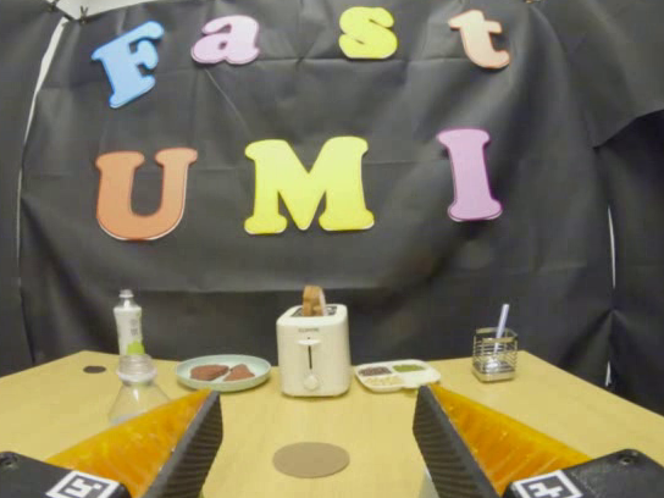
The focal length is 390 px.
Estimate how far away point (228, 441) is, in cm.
44.8
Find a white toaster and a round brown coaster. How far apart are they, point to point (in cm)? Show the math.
White toaster: at (314, 352), depth ≈ 63.6 cm
Round brown coaster: at (309, 459), depth ≈ 40.5 cm
Difference in the image plane ≈ 8.9 cm
Depth difference = 63.6 − 40.5 = 23.1 cm
Total distance = √(difference in the image plane² + depth difference²) = √(8.9² + 23.1²) = 24.8 cm
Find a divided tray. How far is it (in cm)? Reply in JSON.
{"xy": [398, 375], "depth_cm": 68.5}
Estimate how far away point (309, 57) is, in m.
1.069
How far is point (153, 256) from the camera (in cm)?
99.3
